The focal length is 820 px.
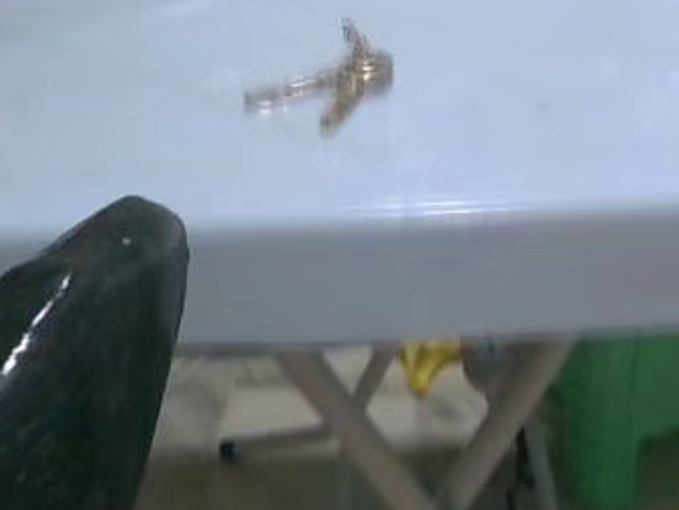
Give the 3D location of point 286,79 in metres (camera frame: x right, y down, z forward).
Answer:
(-0.021, -0.069, 0.323)

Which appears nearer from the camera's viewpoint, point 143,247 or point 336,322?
point 143,247

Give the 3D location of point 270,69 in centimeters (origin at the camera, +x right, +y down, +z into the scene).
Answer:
(-2.8, -7.6, 33.3)

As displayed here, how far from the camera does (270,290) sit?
0.24m

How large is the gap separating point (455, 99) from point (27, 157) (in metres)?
0.15

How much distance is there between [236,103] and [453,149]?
0.301ft

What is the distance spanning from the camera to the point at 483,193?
0.23 m

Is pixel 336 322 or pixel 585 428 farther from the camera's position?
pixel 585 428

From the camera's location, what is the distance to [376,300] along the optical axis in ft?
0.78

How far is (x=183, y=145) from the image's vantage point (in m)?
0.28

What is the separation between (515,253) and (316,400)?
0.29 m

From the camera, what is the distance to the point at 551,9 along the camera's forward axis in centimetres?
38.2

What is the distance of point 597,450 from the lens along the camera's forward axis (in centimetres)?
95.1

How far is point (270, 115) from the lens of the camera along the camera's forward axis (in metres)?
0.29

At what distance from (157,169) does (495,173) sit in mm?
106

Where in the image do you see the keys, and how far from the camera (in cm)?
[326, 81], 31.2 cm

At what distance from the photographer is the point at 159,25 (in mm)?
408
